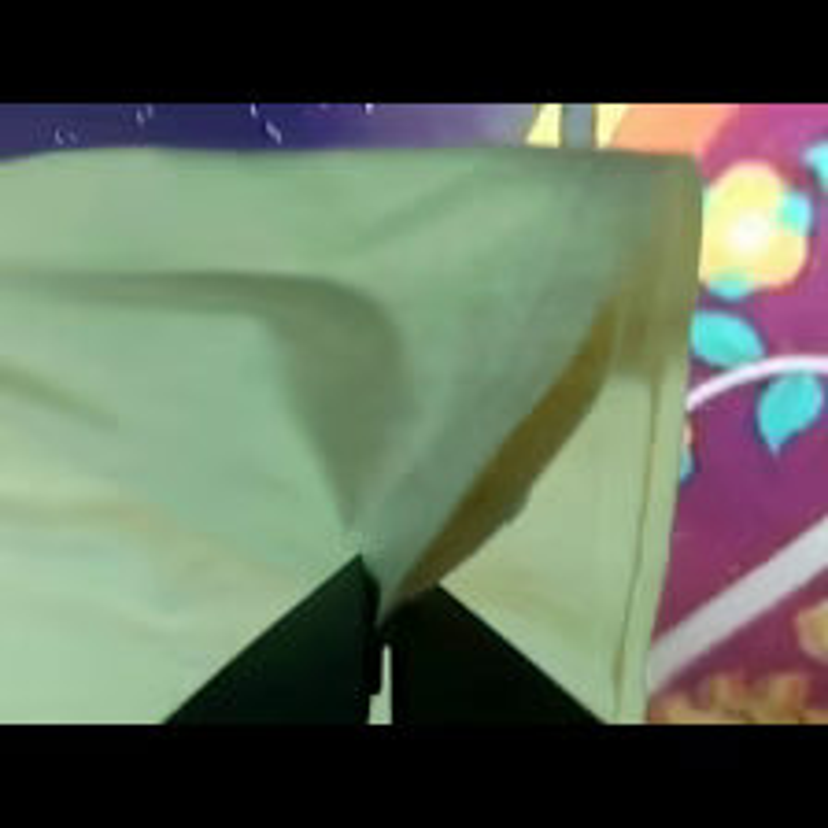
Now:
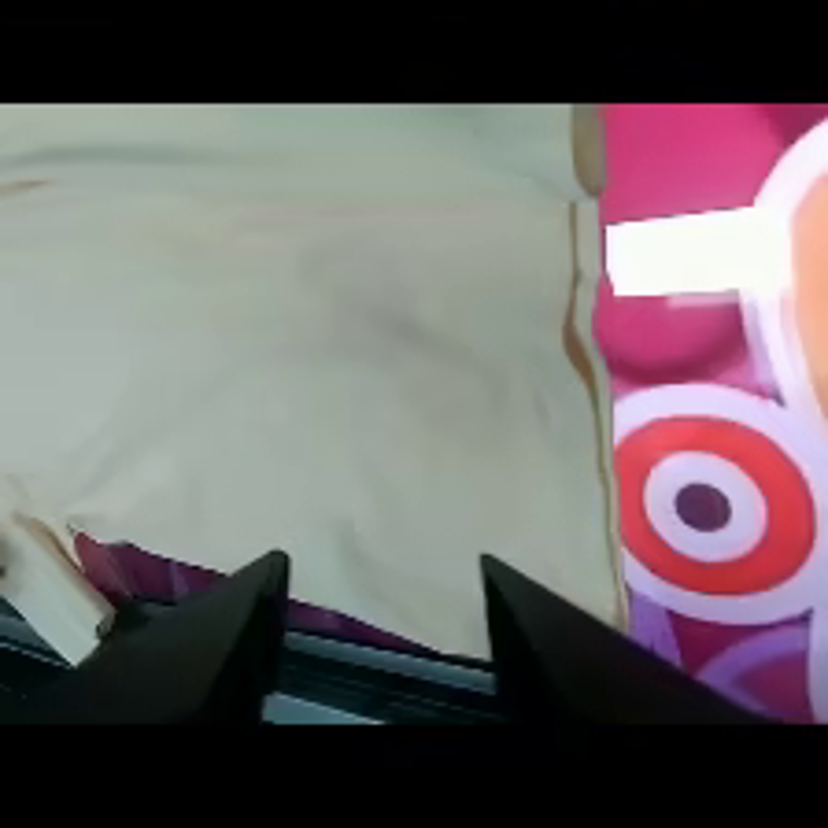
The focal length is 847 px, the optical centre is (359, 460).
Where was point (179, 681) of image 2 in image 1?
on the gripper
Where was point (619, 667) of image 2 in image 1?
on the gripper
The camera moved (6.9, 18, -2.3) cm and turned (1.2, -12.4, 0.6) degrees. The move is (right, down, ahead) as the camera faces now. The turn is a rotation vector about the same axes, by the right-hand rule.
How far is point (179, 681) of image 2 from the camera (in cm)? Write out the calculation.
Same point in image 1: it moves with the camera, so can't triangulate
Depth by eye ≈ 10.9 cm
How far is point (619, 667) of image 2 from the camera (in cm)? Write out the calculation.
Same point in image 1: it moves with the camera, so can't triangulate
Depth by eye ≈ 11.5 cm
